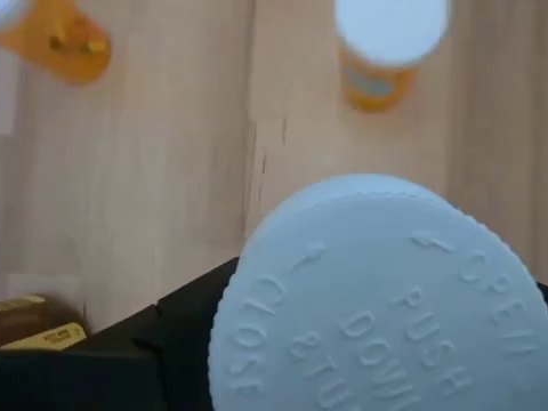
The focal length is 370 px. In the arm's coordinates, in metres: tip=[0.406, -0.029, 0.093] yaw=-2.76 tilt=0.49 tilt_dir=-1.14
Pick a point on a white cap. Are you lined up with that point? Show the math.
White cap: pixel (381, 298)
Spot straight below the gripper: (363, 270)
Gap right in the image ≈ 0.000 m
Gap up in the image ≈ -0.002 m
Image right, in the arm's axes = (cos(yaw), sin(yaw)) = (cos(-2.76), sin(-2.76)) = (-0.928, -0.372)
Image up, in the arm's axes = (-sin(yaw), cos(yaw)) = (0.372, -0.928)
Move = gap right × image right + gap up × image up = 0.000 × (-0.928, -0.372) + (-0.002) × (0.372, -0.928) = (-0.001, 0.002) m
Target = tip + move = (0.406, -0.029) + (-0.001, 0.002) = (0.405, -0.027) m
Length of the move = √((-0.001)² + 0.002²) = 0.002 m
Lined up (within 0.02 m)? 0.002 < 0.02, so yes
